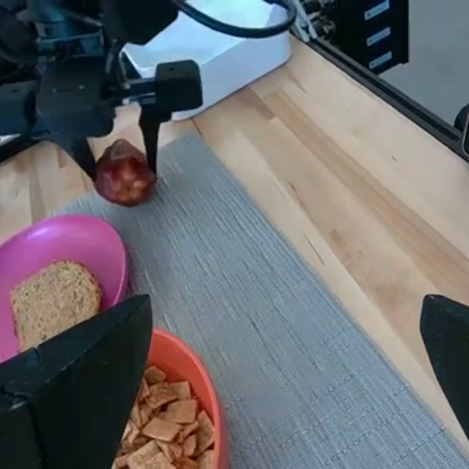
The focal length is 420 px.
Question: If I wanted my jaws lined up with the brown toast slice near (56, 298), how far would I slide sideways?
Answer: left by 18.4 centimeters

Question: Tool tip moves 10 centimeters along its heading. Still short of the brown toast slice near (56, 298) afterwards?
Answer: yes

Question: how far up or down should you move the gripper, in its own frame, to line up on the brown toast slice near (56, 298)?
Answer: down by 12.4 centimeters

